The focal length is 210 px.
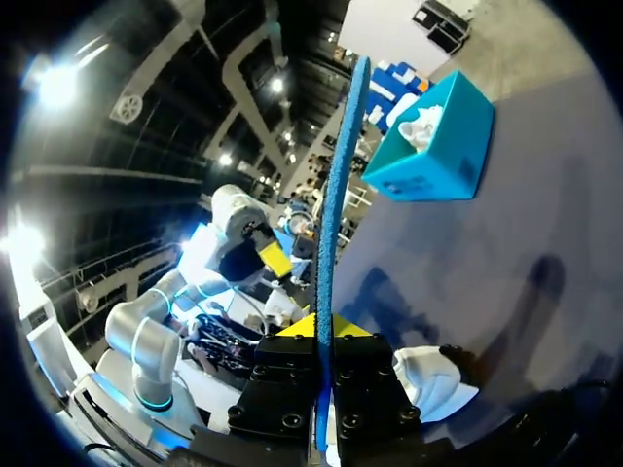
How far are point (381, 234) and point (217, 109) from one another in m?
6.054

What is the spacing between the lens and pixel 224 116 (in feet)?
15.430

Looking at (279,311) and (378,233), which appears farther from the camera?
(279,311)

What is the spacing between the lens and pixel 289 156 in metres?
6.971

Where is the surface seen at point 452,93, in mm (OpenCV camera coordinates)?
(263, -301, 281)

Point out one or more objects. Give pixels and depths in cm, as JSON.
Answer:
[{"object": "insole", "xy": [336, 195], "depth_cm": 8.1}]

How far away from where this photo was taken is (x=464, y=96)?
0.286 meters

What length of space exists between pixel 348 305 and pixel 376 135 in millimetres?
5528

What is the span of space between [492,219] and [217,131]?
21.540ft

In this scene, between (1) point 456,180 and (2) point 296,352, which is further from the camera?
(1) point 456,180

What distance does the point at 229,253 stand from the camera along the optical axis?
0.299m

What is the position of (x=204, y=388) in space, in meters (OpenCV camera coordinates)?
(-1.824, 2.269, 2.084)

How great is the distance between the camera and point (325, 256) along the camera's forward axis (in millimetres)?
86

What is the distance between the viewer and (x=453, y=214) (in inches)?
14.33

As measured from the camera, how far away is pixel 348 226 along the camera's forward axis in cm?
342.5

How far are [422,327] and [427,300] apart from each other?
0.169 feet

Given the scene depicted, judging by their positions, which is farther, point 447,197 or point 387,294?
point 387,294

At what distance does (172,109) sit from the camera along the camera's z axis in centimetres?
305.3
